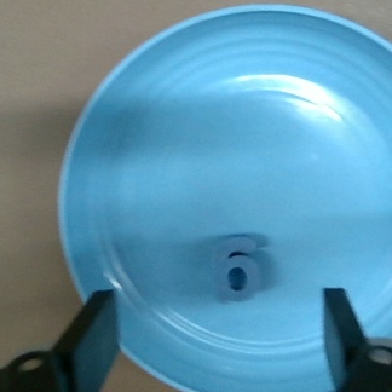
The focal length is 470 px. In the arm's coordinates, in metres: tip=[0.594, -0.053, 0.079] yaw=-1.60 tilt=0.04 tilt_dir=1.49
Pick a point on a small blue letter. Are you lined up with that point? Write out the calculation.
Small blue letter: at (239, 270)
Where the gripper would land: (234, 232)
Error right in the picture ~ 0.002 m
Error up in the picture ~ -0.020 m
Picture right, in the arm's axes = (cos(yaw), sin(yaw)) = (cos(-1.60), sin(-1.60)) = (-0.029, -1.000)
Picture up, in the arm's axes = (-sin(yaw), cos(yaw)) = (1.000, -0.029)
Move = error right * picture right + error up * picture up = 0.002 * (-0.029, -1.000) + (-0.020) * (1.000, -0.029) = (-0.020, -0.001) m
Target = tip + move = (0.594, -0.053) + (-0.020, -0.001) = (0.574, -0.054) m
Length of the move = sqrt((-0.020)**2 + (-0.001)**2) = 0.02002 m
Lined up (within 0.02 m)? 0.02002 >= 0.02, so no
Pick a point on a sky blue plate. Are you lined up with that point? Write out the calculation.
Sky blue plate: at (345, 118)
Where the gripper would land: (234, 232)
Error right in the picture ~ 0.055 m
Error up in the picture ~ 0.059 m
Picture right, in the arm's axes = (cos(yaw), sin(yaw)) = (cos(-1.60), sin(-1.60)) = (-0.029, -1.000)
Picture up, in the arm's axes = (-sin(yaw), cos(yaw)) = (1.000, -0.029)
Move = error right * picture right + error up * picture up = 0.055 * (-0.029, -1.000) + 0.059 * (1.000, -0.029) = (0.057, -0.057) m
Target = tip + move = (0.594, -0.053) + (0.057, -0.057) = (0.651, -0.110) m
Length of the move = sqrt(0.057**2 + (-0.057)**2) = 0.081 m
Lined up (within 0.02 m)? 0.081 >= 0.02, so no
